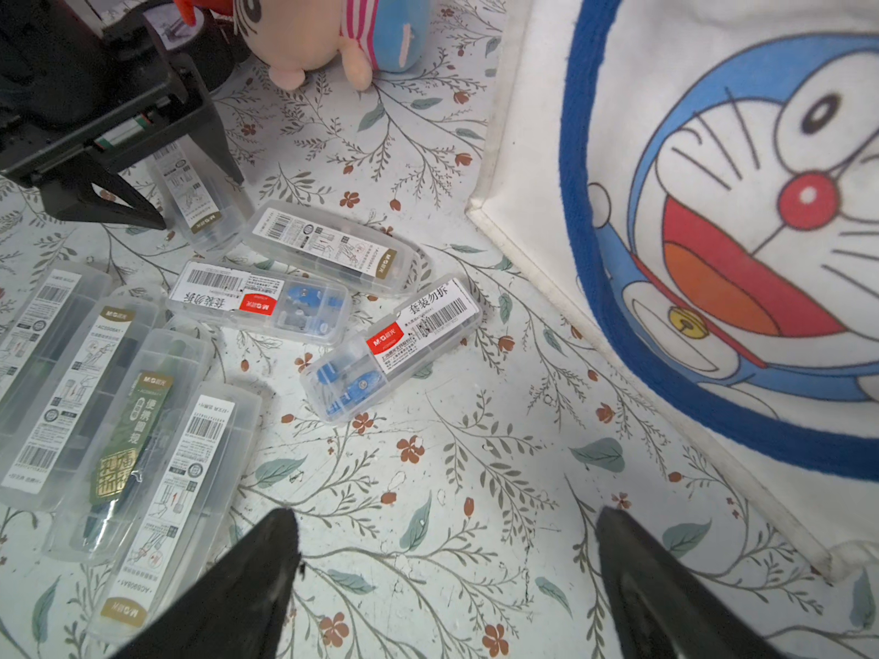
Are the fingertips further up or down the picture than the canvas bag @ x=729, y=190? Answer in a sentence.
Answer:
The fingertips are further down in the picture.
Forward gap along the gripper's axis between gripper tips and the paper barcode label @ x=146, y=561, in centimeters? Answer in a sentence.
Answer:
The gripper's remaining advance to be level with the paper barcode label @ x=146, y=561 is 6.1 cm.
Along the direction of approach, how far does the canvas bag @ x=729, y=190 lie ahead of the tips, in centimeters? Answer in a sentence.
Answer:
Along the tool axis, the canvas bag @ x=729, y=190 sits beyond the tool tip by 8.4 cm.
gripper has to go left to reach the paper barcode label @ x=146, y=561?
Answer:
yes
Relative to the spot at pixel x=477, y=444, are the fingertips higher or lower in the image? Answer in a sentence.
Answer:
In the image, the fingertips appear lower than the spot at pixel x=477, y=444.
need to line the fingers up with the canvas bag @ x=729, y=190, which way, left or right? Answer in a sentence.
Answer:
The lateral correction needed for the canvas bag @ x=729, y=190 is to the right.
